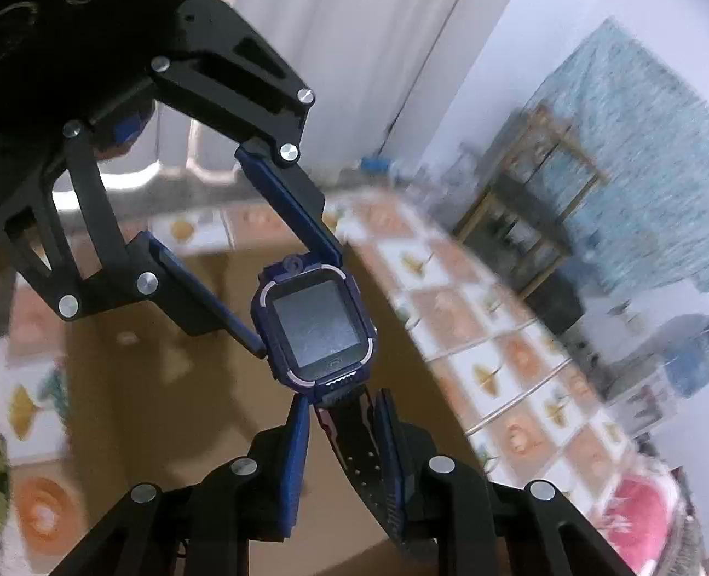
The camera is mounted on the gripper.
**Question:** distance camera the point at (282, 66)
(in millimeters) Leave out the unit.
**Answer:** 124

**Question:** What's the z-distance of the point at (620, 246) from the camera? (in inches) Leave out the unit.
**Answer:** 49.2

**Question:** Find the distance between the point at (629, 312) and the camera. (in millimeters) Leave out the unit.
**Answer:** 1252

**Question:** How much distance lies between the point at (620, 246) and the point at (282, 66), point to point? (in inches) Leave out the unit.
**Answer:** 68.4

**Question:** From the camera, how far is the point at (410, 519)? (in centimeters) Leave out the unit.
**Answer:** 6.2

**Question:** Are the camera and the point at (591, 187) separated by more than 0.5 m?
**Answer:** Yes.

